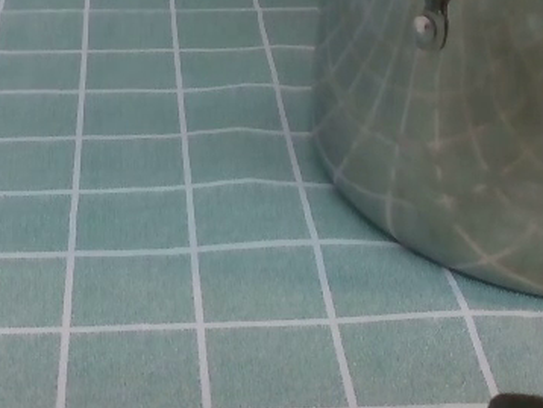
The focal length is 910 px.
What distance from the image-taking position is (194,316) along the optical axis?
330 mm

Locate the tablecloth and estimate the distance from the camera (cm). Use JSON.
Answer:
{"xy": [64, 232], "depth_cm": 36.0}

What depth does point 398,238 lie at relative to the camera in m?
0.363

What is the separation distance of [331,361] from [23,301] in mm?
114

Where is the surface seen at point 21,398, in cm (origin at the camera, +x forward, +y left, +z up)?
(29.6, 8.2, -6.4)

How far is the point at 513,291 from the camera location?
352mm

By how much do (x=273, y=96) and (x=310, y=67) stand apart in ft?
0.117

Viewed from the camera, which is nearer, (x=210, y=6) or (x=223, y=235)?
(x=223, y=235)

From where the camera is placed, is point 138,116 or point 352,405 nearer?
point 352,405

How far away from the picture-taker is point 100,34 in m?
0.490

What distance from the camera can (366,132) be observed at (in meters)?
0.352

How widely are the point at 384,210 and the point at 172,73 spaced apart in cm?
15.4

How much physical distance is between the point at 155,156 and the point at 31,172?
5.5 centimetres

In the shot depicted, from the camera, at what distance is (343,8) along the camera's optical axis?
0.345 m

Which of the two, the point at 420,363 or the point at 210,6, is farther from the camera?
the point at 210,6

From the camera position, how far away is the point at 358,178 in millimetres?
368

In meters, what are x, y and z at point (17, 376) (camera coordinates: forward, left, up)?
(0.302, 0.085, -0.058)

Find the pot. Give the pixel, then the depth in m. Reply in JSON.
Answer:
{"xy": [505, 109], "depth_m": 0.303}

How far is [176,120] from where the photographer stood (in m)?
0.428
